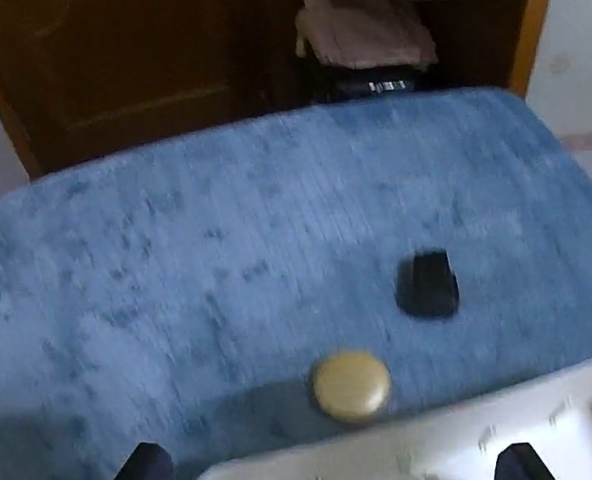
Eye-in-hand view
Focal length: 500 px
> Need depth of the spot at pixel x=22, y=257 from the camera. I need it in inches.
17.8
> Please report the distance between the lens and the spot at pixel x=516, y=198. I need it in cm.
45.0
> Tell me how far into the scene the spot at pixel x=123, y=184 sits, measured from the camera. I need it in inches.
19.8
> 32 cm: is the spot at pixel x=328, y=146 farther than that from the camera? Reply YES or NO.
YES.
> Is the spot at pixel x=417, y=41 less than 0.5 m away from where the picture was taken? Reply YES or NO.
NO.
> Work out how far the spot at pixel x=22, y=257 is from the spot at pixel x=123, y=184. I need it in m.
0.129
